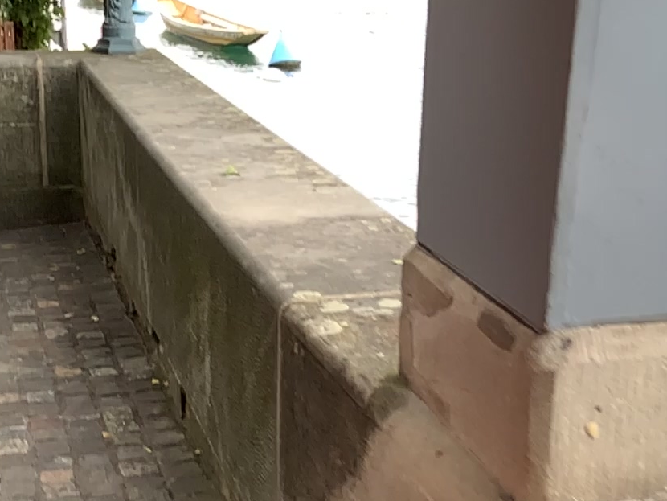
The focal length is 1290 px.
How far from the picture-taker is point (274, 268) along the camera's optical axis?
2.60 metres

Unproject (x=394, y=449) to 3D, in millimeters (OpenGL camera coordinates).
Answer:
(89, -291, -1887)

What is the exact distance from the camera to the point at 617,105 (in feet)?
4.85

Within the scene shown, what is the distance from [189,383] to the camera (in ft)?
11.4

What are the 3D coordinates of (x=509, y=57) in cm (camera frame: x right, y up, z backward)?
(21, 23, -158)

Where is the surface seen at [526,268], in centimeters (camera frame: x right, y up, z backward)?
(23, -2, -158)

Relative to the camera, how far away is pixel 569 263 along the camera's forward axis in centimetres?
152

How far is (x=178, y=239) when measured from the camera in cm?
353

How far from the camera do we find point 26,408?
373 centimetres

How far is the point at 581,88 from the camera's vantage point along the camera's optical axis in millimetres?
1463

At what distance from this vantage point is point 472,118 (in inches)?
65.2

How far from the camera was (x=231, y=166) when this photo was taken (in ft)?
11.7
